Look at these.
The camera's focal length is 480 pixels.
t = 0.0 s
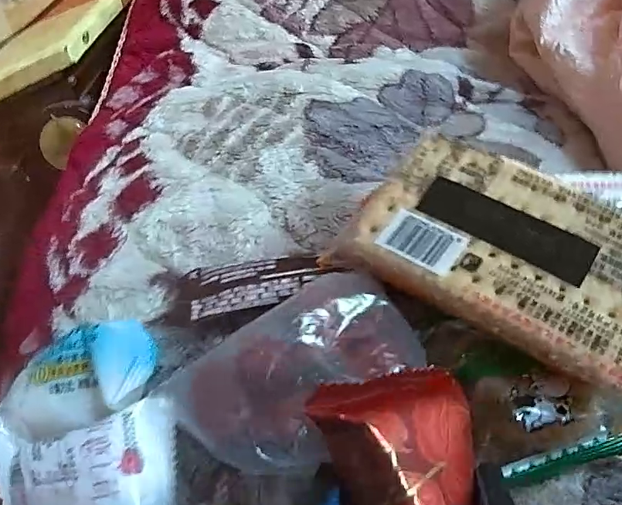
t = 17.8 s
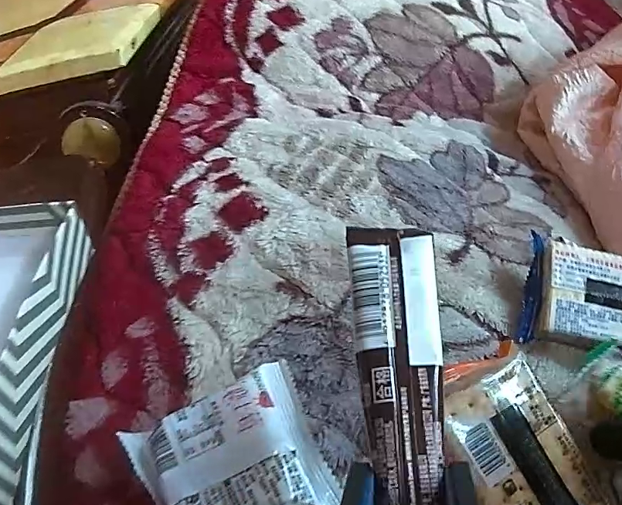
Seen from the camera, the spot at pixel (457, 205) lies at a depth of 31.4 cm.
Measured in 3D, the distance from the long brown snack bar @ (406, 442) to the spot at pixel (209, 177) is 24.6 cm.
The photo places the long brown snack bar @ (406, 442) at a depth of 10.8 cm.
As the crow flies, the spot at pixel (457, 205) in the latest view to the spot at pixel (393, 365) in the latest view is 22.0 cm.
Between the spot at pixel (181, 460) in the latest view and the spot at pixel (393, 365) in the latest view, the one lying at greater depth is the spot at pixel (181, 460) in the latest view.
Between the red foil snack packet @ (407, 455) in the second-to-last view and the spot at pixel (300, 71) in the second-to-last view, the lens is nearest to the red foil snack packet @ (407, 455) in the second-to-last view.
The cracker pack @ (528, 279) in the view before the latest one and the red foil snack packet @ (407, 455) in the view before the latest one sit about 6.5 cm from each other.
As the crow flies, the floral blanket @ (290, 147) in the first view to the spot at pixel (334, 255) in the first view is 10.3 cm.
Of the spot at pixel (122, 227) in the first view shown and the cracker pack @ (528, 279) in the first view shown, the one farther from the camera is the spot at pixel (122, 227) in the first view shown.
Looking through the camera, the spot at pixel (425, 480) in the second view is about 10.2 cm away.
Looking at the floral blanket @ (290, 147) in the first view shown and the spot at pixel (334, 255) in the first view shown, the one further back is the floral blanket @ (290, 147) in the first view shown.
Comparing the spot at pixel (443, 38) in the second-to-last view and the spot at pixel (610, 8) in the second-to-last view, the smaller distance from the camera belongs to the spot at pixel (610, 8) in the second-to-last view.
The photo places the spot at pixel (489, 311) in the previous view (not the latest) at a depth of 12.6 cm.
